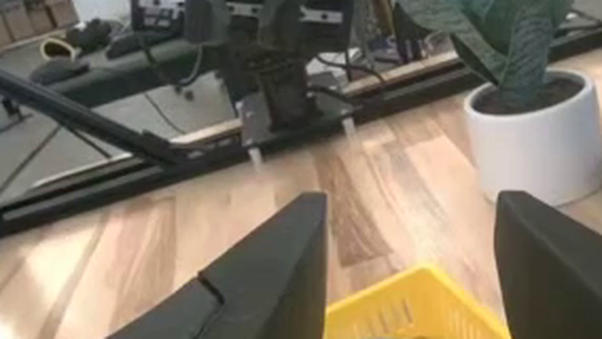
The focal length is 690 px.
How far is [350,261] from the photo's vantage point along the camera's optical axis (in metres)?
0.51

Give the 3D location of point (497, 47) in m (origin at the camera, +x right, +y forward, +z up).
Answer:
(0.138, 0.469, 0.085)

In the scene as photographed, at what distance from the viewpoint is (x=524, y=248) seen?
9.2 cm

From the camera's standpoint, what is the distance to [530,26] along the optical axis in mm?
450

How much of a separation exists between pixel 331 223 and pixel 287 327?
1.647 ft

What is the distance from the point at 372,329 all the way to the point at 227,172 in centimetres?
42.8

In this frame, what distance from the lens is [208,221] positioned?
2.159ft

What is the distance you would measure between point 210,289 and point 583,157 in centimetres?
45.3

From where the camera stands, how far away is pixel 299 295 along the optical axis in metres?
0.08

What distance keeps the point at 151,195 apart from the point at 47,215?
120 millimetres

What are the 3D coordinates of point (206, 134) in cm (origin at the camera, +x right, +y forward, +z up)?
(-11.0, 82.7, 4.3)

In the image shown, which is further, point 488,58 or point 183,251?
point 183,251

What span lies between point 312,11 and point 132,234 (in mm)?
276

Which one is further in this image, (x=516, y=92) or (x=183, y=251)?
(x=183, y=251)

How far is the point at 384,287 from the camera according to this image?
36.0cm

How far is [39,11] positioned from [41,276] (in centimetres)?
391.4

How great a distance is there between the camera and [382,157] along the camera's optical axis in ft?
2.19

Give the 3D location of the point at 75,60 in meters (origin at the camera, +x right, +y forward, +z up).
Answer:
(-0.450, 1.402, 0.221)

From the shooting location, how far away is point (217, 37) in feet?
1.83

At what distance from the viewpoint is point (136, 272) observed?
0.60m
